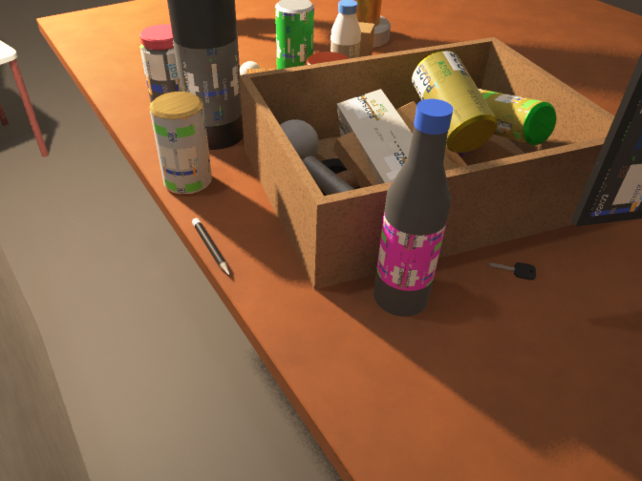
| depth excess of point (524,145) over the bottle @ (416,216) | 33 cm. |
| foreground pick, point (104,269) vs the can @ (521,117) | The can @ (521,117). |
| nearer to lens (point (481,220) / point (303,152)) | Point (481,220). |
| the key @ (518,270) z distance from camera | 66 cm. |
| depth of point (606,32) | 121 cm. |
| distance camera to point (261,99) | 71 cm. |
